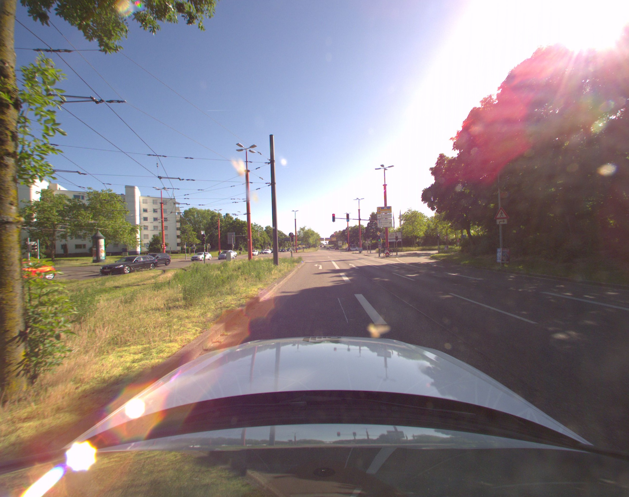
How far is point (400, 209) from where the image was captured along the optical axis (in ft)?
189

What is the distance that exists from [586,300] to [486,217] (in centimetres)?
1410

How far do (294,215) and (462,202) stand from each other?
54.0 m

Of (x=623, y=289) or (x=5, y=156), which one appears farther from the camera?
(x=623, y=289)

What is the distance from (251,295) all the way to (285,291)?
1.68 meters

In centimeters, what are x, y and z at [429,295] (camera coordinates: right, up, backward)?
(337, -146, -716)

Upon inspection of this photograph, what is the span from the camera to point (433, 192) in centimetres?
2303

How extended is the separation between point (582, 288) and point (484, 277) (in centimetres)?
321

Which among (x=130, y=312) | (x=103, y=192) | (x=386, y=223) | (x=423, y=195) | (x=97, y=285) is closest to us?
(x=130, y=312)

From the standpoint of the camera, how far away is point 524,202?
607 inches

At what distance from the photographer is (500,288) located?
8.23 m

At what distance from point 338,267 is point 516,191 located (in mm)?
12823

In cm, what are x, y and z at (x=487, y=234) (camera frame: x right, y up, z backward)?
(1752, 127, -2448)

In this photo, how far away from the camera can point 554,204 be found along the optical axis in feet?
44.4

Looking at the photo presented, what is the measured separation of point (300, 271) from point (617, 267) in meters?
15.3

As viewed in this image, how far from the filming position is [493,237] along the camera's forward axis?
21.3 meters

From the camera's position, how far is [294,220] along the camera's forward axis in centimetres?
7117

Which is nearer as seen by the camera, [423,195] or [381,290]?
[381,290]

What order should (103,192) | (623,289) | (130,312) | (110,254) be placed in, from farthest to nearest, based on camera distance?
(110,254) → (103,192) → (623,289) → (130,312)

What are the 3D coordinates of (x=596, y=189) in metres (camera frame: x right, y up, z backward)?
(15.63, 3.20, -13.23)

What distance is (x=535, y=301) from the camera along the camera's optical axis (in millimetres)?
6227

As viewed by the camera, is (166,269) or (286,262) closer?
(286,262)

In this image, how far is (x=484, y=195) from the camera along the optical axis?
1747cm
